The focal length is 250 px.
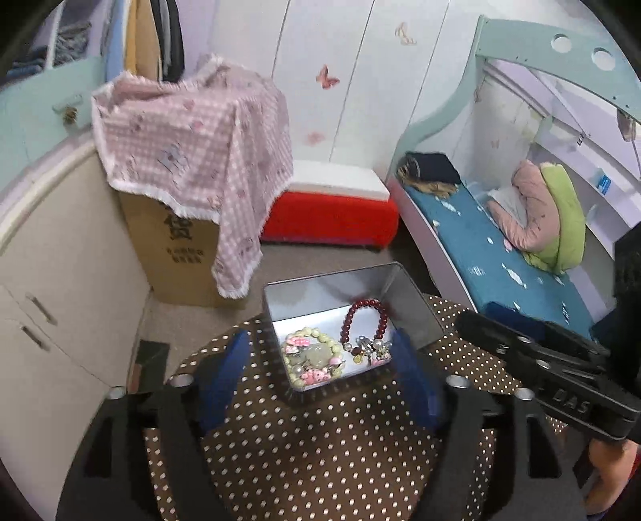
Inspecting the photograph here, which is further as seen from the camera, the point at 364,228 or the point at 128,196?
the point at 364,228

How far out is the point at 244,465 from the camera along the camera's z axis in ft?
0.50

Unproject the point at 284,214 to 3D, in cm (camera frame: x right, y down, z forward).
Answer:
(-18.3, -26.3, 117.6)

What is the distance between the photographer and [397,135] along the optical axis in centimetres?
127.4

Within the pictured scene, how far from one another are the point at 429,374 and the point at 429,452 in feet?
0.60

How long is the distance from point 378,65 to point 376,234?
37.94 inches

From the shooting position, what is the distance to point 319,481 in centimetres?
15.2

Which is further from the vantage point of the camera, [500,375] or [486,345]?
[500,375]

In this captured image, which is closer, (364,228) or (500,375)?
(500,375)

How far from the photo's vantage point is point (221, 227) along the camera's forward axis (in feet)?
1.92

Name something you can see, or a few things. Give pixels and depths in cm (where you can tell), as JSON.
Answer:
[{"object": "round brown dotted table", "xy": [321, 441], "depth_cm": 17.9}, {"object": "blue mattress", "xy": [493, 257], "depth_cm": 96.8}, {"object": "open silver tin", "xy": [417, 313], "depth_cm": 23.4}, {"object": "red bench", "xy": [333, 217], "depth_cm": 123.0}, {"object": "dark red bead bracelet", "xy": [365, 319]}, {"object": "pink checked cloth", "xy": [192, 152], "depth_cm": 50.3}]

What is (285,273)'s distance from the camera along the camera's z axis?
1.23m

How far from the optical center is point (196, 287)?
92.2 centimetres

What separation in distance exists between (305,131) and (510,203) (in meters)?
1.28

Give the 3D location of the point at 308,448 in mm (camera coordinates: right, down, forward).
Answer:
(-12, 155, 173)

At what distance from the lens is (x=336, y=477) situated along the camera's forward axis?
156 mm

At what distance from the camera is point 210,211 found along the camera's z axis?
592 mm

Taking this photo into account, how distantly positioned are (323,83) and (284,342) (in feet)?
4.24
